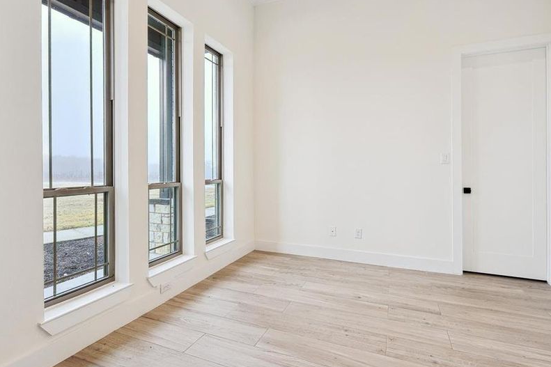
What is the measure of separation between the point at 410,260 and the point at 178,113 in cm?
307

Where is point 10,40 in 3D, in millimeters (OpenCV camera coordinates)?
(-1410, -764, 1488)

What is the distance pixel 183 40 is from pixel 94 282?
7.57ft

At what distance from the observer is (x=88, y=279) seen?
208cm

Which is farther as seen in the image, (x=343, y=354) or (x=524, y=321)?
(x=524, y=321)

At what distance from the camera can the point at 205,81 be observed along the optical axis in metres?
3.29

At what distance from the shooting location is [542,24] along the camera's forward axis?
275 cm

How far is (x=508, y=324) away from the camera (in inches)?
83.8

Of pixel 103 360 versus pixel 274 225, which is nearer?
pixel 103 360

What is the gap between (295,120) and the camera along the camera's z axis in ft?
12.6

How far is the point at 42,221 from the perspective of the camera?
1659mm

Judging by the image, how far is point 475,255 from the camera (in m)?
3.15

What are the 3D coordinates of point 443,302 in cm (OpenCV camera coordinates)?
(147, 104, 249)

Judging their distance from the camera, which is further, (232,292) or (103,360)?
(232,292)

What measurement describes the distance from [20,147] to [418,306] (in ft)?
9.88

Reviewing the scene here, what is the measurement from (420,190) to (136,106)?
120 inches

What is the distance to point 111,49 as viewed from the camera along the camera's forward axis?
2.14 meters

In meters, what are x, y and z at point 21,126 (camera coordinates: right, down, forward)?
(-1.38, -0.31, 1.54)

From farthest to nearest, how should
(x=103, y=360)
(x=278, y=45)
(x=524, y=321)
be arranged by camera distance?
(x=278, y=45) > (x=524, y=321) > (x=103, y=360)

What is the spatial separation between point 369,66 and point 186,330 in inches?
132

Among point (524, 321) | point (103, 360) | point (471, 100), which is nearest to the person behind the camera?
point (103, 360)

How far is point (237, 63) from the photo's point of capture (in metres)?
3.67

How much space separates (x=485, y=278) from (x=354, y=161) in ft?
6.13
